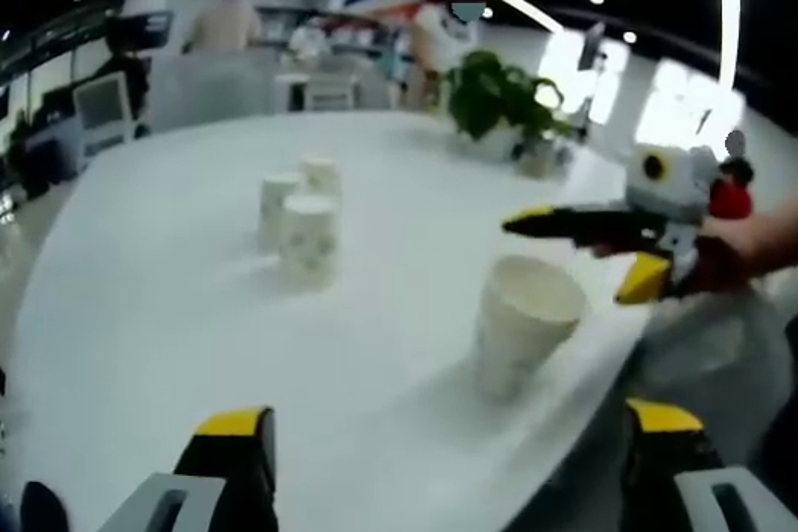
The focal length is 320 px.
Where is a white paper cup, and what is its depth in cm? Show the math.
Position in the image: (532, 304)
Endpoints: (479, 316), (560, 343)
Apparent size = sqrt((560 - 479)^2 + (343 - 316)^2) = 85 px
Physical size ≈ 5.8 cm
Depth = focal length * physical size / apparent size = 320 * 5.8 / 85 = 21.8 cm
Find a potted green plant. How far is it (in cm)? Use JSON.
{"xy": [494, 110], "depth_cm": 74.0}
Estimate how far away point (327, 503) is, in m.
0.15
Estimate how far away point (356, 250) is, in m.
0.38
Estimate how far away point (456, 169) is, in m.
0.72
